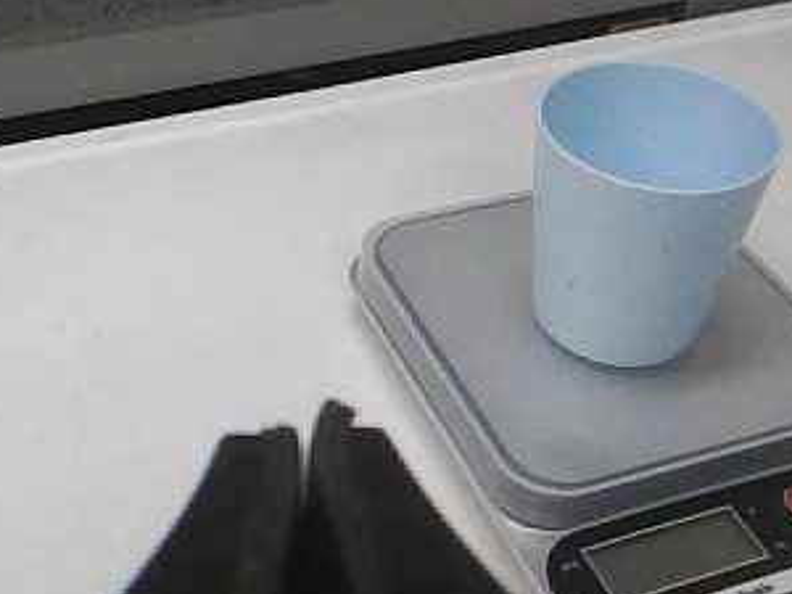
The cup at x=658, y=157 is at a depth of 44.0 cm.
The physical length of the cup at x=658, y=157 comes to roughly 9.9 cm.
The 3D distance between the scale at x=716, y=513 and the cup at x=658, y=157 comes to 11.8 cm.
